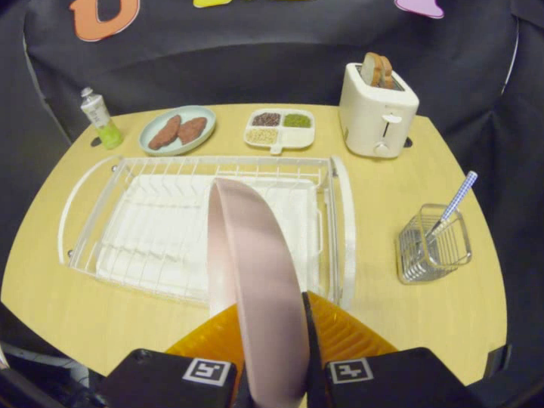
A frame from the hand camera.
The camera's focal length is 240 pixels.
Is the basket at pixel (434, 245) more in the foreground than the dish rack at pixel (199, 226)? Yes
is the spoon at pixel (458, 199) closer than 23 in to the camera Yes
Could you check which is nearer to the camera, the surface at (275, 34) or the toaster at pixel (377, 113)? The toaster at pixel (377, 113)
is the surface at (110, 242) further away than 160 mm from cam Yes
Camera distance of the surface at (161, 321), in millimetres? Approx. 298 mm
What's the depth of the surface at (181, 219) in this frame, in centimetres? Approx. 40.2 cm
